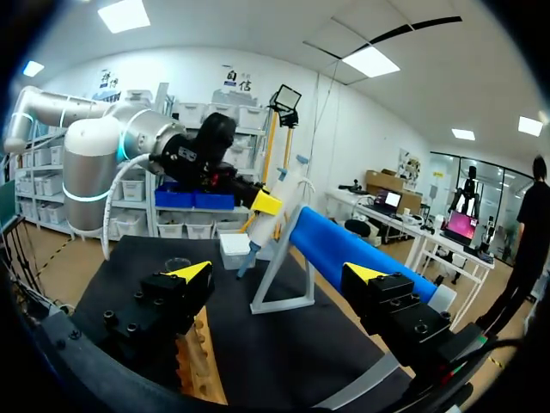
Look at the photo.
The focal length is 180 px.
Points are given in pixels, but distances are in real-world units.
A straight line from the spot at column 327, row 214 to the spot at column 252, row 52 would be two hundred seventy-five centimetres long.
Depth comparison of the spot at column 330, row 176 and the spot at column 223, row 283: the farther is the spot at column 330, row 176.
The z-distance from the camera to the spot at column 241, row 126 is one hundred seventy-one centimetres.
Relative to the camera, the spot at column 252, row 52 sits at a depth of one hundred eighty-seven centimetres.
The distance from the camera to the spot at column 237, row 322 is thirty-three centimetres.
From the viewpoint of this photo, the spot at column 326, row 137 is two hundred sixty-three centimetres away.
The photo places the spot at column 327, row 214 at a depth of two hundred eighty-six centimetres.
